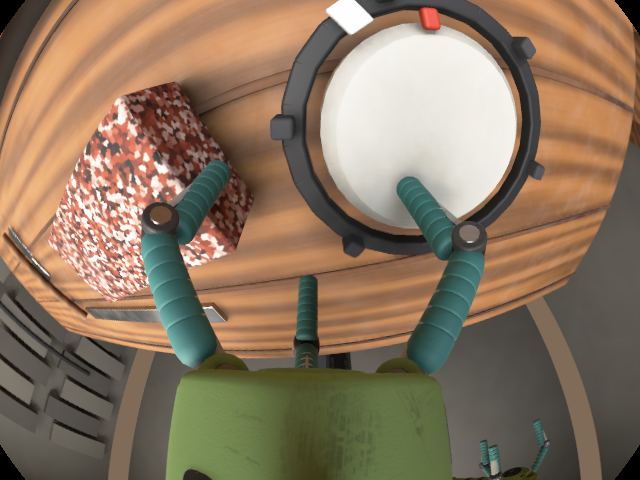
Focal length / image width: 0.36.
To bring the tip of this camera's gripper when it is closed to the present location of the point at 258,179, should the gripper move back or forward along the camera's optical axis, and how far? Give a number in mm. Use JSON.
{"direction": "forward", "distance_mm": 35}

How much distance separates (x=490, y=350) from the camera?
1.30 m

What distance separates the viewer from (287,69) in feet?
0.37

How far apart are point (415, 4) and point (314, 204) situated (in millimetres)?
112

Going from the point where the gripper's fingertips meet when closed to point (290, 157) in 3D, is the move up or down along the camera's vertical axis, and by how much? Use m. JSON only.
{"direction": "up", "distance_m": 0.026}

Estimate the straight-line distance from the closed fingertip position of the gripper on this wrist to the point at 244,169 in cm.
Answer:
7.2

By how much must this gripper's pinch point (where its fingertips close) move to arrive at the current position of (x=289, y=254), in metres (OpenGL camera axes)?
(-0.025, -0.026, -0.085)

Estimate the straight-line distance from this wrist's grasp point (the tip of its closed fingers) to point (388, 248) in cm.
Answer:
5.1

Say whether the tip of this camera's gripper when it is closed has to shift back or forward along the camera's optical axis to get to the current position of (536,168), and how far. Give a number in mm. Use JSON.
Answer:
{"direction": "back", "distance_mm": 40}

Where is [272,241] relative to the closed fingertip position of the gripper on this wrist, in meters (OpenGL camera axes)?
(-0.039, -0.014, -0.075)

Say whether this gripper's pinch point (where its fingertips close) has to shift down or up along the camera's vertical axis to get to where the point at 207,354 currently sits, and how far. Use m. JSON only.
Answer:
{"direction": "down", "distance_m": 0.043}

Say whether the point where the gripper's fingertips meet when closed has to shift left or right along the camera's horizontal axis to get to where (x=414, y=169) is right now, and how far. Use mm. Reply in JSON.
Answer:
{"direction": "right", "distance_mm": 52}

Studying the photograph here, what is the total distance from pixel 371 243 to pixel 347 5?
12.5cm

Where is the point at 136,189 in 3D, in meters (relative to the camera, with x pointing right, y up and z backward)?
(-0.101, 0.028, -0.095)

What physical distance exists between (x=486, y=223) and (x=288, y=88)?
14.4 centimetres

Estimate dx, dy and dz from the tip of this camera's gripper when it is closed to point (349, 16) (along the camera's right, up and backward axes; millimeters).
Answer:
(15, 72, 73)

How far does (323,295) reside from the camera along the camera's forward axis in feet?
0.84

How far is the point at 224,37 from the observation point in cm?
9.5

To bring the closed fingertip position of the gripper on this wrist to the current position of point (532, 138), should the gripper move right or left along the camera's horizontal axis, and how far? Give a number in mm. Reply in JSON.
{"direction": "right", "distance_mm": 131}

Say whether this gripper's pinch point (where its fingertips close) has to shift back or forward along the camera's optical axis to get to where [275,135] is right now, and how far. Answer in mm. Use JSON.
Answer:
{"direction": "back", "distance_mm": 44}
